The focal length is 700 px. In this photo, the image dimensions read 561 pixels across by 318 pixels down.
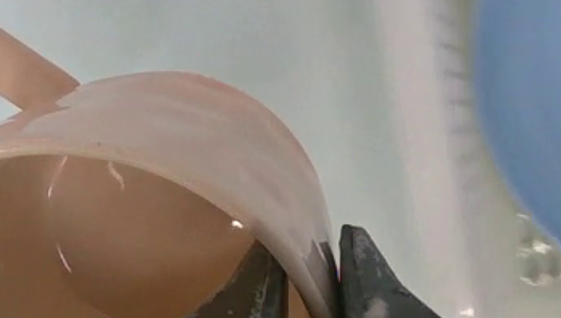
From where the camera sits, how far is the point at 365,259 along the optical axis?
11.8cm

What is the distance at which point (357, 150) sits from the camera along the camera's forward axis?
32.9 cm

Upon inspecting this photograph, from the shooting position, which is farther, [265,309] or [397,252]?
[397,252]

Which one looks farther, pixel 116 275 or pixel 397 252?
pixel 397 252

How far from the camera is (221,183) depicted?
105mm

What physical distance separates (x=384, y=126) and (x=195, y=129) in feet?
0.703

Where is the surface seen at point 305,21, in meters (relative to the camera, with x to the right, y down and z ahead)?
(0.012, -0.065, 0.330)

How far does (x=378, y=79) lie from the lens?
1.071ft

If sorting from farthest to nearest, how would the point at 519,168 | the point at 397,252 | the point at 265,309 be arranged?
the point at 397,252, the point at 519,168, the point at 265,309

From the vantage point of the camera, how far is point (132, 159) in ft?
0.339

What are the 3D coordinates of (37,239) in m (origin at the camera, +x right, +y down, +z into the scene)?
(-0.056, 0.019, 0.163)

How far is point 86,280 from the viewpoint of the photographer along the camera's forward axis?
0.561 ft

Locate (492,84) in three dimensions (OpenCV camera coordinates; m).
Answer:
(0.087, -0.031, 0.281)

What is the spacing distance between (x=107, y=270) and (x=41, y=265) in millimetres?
16

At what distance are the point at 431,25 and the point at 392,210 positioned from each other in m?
0.125

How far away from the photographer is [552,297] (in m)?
0.319

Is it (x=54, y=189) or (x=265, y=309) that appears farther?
(x=54, y=189)

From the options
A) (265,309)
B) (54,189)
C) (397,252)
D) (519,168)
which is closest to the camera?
(265,309)

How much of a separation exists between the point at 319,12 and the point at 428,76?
121 mm

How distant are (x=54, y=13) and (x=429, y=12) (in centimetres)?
20.3

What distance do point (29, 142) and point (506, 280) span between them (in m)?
0.266

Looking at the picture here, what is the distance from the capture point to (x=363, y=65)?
0.327 metres

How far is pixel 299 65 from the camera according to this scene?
0.331 metres
